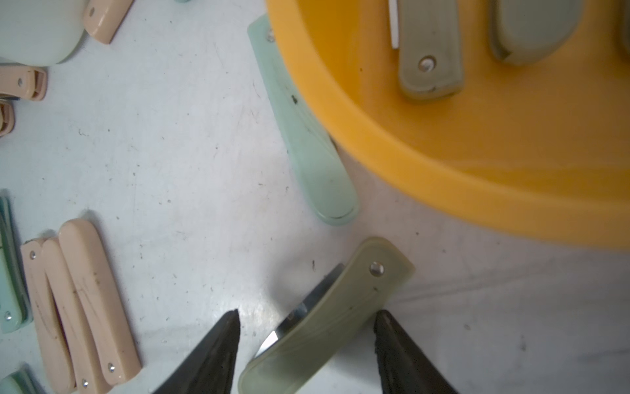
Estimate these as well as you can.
the olive-grey knife at pixel [327, 316] from fingertips, gripper axes = 8 millimetres right; 8 millimetres up; 3 millimetres back
